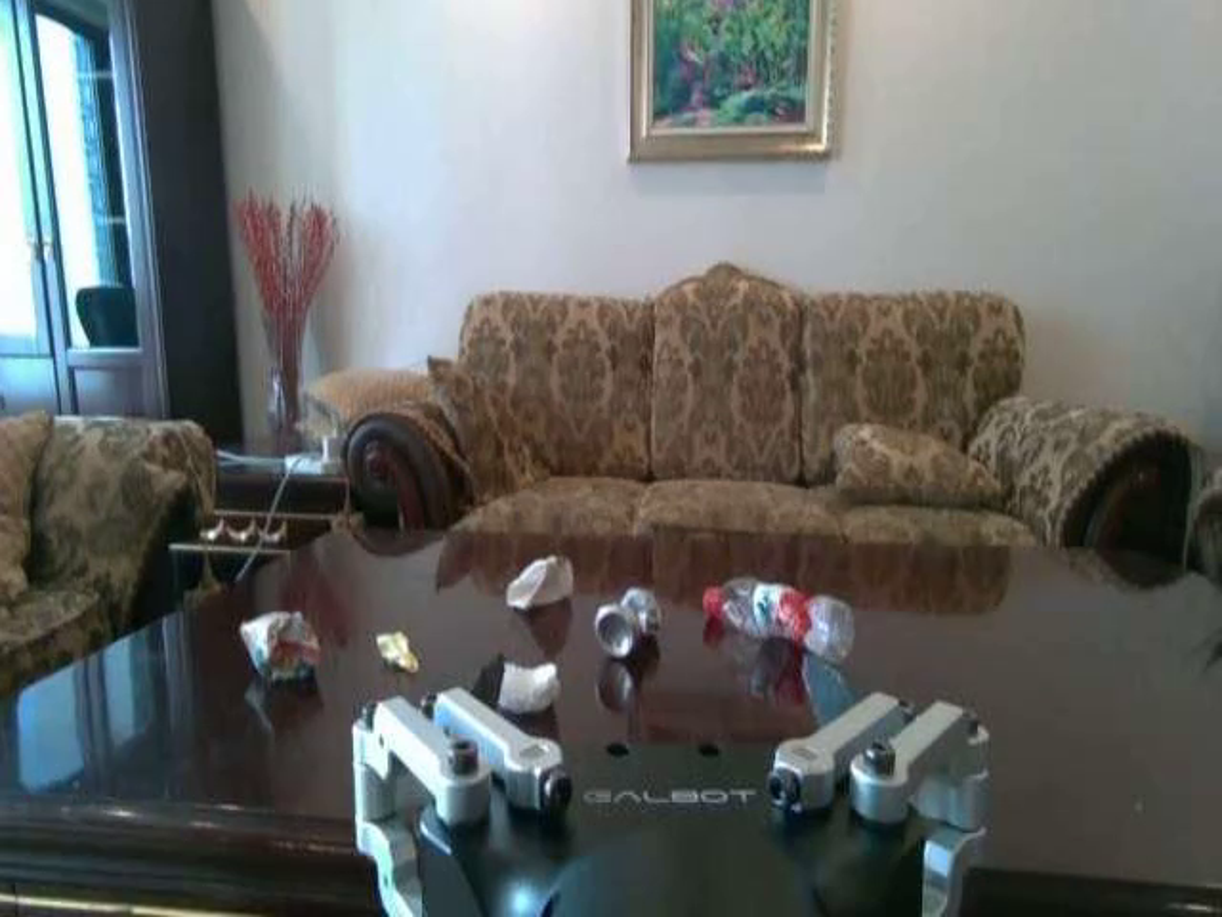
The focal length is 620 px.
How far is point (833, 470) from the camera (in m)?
2.146
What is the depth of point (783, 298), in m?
2.250
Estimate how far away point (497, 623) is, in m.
0.863
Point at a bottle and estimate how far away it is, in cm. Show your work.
Position in the image: (766, 610)
Edge pixels: (709, 589), (853, 637)
Span in pixels = √((853 − 709)² + (637 − 589)²) = 152 px
Physical span ≈ 21.0 cm
Depth = focal length × physical span / span in pixels = 620 × 21.0 / 152 = 85.7 cm
